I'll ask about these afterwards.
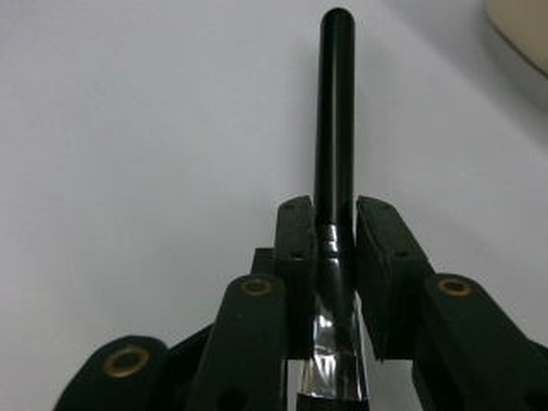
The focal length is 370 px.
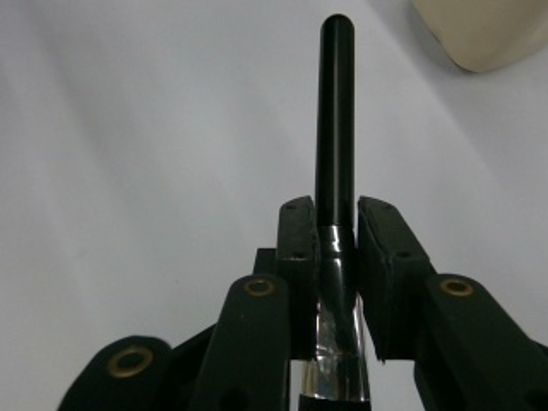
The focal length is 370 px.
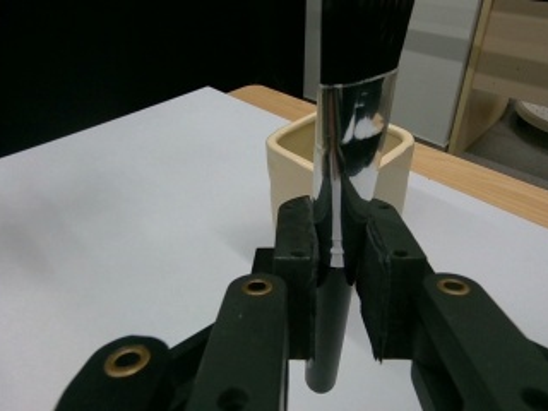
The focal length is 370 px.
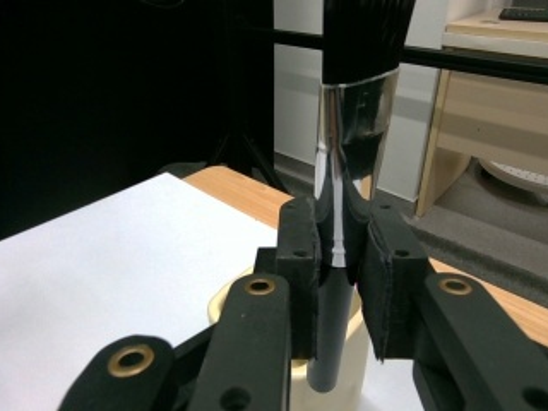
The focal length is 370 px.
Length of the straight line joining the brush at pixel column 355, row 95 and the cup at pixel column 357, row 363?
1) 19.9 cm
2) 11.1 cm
1) 19.9 cm
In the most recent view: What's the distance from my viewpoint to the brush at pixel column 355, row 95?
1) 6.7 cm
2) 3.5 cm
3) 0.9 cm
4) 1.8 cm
1) 6.7 cm
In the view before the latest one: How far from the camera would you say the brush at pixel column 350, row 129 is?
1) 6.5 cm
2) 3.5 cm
1) 6.5 cm
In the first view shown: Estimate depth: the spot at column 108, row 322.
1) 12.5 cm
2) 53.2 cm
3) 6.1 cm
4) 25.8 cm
1) 12.5 cm
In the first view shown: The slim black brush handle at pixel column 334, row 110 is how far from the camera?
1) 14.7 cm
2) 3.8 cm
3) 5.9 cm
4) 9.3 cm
4) 9.3 cm
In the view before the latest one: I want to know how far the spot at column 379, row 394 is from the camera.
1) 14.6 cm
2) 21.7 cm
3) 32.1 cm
2) 21.7 cm
